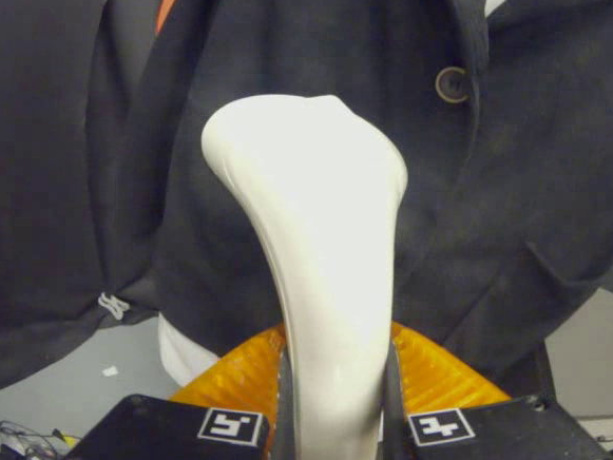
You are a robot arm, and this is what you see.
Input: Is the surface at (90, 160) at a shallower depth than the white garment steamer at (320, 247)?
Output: no
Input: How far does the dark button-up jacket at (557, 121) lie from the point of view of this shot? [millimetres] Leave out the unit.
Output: 135
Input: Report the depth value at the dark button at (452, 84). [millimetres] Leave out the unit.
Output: 136
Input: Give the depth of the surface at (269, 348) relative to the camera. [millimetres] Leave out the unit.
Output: 120
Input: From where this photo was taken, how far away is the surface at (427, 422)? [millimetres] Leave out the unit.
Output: 68
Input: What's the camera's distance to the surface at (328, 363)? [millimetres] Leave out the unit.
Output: 109
